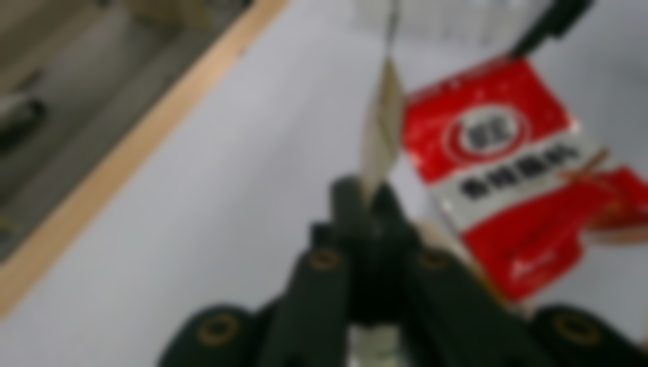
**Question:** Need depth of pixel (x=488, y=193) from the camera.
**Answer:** By my estimate, pixel (x=488, y=193) is 30.3 centimeters from the camera.

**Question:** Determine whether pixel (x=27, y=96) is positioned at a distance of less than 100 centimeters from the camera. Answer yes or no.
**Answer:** no

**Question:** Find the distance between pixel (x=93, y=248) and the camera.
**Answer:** Measured from the camera, pixel (x=93, y=248) is 36.2 centimeters away.

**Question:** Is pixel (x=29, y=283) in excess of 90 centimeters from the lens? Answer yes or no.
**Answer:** no

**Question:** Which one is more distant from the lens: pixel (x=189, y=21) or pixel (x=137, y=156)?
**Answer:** Of pixel (x=189, y=21) and pixel (x=137, y=156), the more remote from the camera is pixel (x=189, y=21).

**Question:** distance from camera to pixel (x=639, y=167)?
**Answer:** Pixel (x=639, y=167) is at a depth of 30.0 centimeters.

